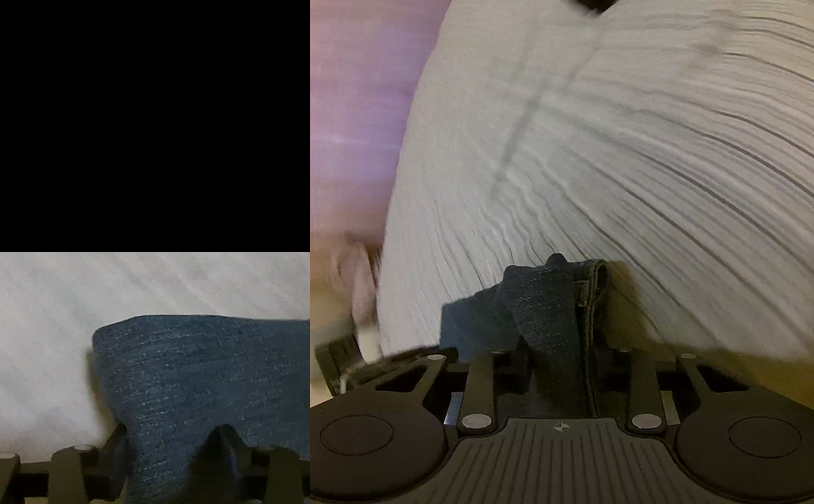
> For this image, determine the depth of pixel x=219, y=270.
It's about 24.1 centimeters away.
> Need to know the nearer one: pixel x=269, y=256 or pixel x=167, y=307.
Should be pixel x=167, y=307.
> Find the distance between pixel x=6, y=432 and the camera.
It's 17.1 centimeters away.
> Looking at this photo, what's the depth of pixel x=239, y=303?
Approximately 24.1 centimeters.
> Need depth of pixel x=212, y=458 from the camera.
Close to 16.3 centimeters.
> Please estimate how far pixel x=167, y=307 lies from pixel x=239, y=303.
About 5.5 centimeters, straight-line.
